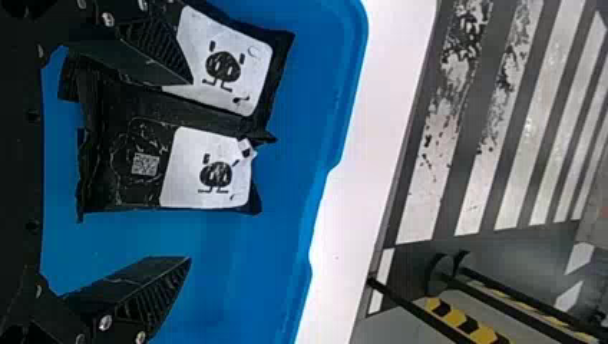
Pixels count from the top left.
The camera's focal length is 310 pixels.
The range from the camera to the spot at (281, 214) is 0.25 m.
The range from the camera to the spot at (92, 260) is 0.22 m.
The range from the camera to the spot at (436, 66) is 1.68 m.
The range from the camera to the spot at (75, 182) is 0.20 m.
